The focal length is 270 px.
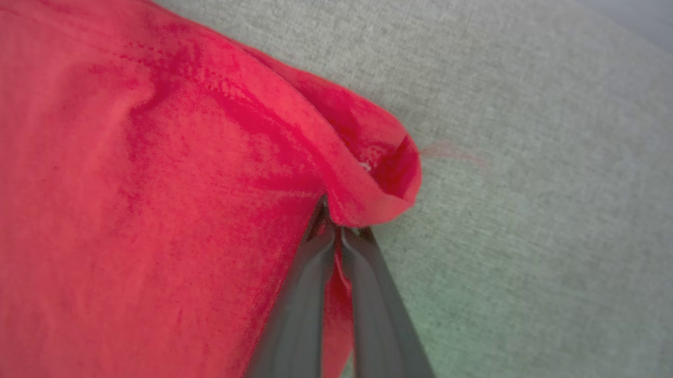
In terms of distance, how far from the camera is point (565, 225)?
8.4 cm

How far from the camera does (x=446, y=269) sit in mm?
87

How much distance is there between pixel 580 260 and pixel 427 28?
92 mm

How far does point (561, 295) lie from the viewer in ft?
0.28

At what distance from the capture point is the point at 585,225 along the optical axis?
85mm

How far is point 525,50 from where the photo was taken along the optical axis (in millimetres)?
78

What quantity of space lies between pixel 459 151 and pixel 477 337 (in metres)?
0.06

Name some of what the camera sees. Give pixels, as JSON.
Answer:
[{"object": "garment", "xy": [154, 183]}]

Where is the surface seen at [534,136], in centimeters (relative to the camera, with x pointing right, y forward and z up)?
(6.2, 8.0, 1.6)

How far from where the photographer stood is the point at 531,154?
82mm

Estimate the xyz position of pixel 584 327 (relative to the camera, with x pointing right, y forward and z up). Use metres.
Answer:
(0.088, 0.089, -0.049)

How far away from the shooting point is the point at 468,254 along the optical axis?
86 millimetres

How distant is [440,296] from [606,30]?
0.10m

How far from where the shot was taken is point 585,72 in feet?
0.26
